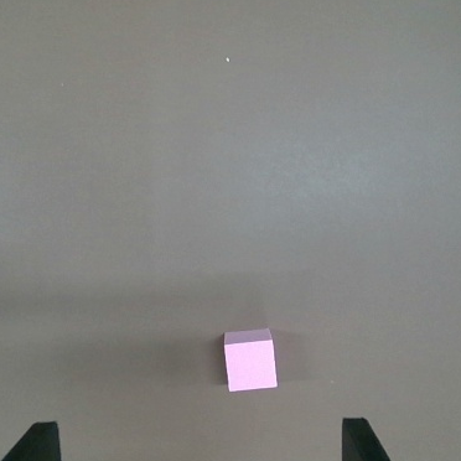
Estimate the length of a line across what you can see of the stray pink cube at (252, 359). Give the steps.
Actual size ≈ 6.1 cm
Opposite edges: (226, 362), (275, 357)
Apparent size = √((275 - 226)² + (362 - 357)²) = 49 px
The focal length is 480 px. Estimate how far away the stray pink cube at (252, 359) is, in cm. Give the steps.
Distance = focal length · actual size / apparent size = 480 · 6.1 / 49 = 59.8 cm
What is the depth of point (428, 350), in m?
0.645
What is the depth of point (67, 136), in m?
0.631
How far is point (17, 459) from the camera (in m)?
0.122
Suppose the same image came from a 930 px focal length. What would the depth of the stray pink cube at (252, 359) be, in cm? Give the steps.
Distance = focal length · actual size / apparent size = 930 · 6.1 / 49 = 115.8 cm
